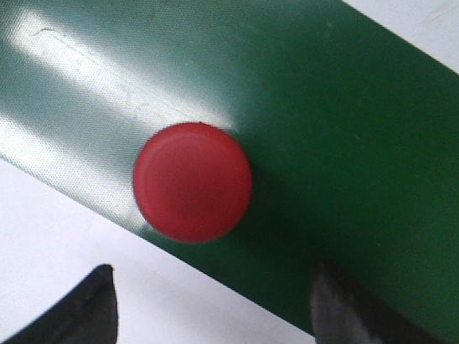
To line the hand up with the red button, how far left or right, and how far up or down? Tell me briefly.
Answer:
Roughly 10 mm to the left and 29 mm up.
how far ahead along the gripper direction is the red button
Tell me briefly.
Answer:
24 mm along the approach axis.
